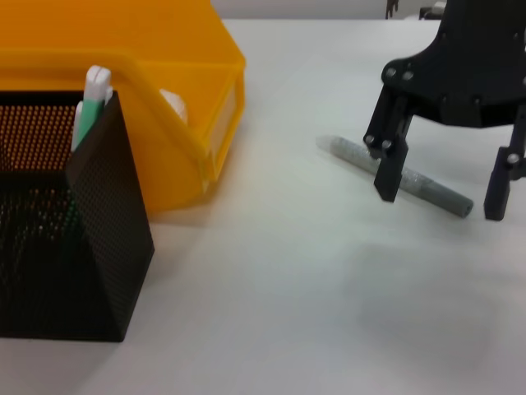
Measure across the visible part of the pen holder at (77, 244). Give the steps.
Physical size ≈ 12.7 cm
Edges: (76, 92), (76, 339)
Size in pixels = 339 - 92 = 247 px
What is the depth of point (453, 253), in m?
0.306
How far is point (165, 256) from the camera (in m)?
0.315
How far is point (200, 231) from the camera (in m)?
0.332
